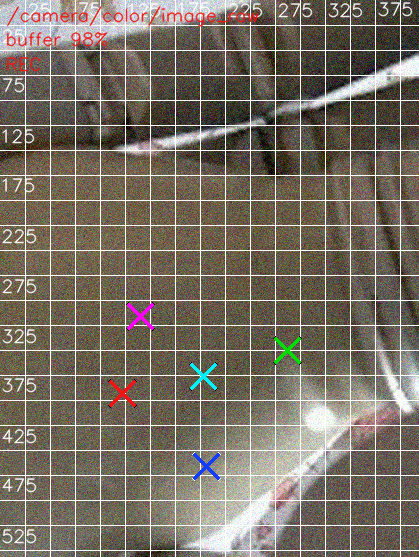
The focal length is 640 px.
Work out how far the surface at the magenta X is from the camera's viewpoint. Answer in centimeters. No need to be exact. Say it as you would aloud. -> Nine centimetres
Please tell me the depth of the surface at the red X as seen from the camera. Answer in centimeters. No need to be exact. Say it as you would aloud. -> Eight centimetres
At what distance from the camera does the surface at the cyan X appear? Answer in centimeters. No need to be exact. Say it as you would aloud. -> Eight centimetres
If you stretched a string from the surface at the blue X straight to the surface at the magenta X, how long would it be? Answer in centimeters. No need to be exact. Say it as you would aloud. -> Two centimetres
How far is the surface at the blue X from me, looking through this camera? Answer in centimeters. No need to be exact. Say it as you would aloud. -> Nine centimetres
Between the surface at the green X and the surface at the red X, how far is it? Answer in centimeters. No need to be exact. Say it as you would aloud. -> Two centimetres
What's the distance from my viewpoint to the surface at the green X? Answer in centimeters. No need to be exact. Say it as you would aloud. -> Eight centimetres
